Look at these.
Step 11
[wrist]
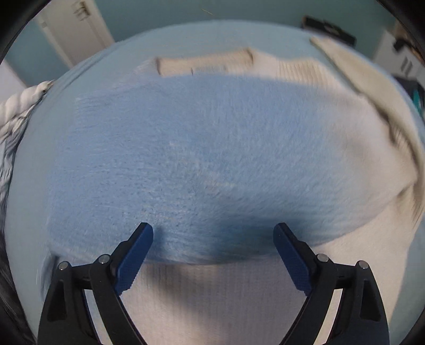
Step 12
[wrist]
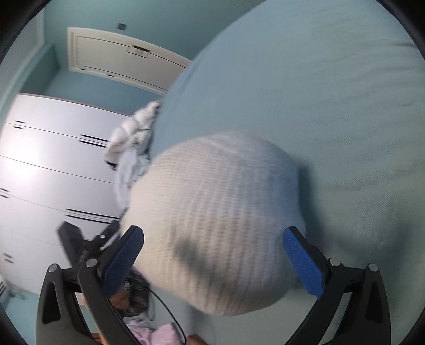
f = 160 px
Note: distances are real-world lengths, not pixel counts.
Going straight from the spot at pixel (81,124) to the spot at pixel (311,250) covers 191.2 cm.
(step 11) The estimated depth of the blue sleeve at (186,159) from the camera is 13.5 cm.
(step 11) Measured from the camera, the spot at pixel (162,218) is 12.1 cm away.
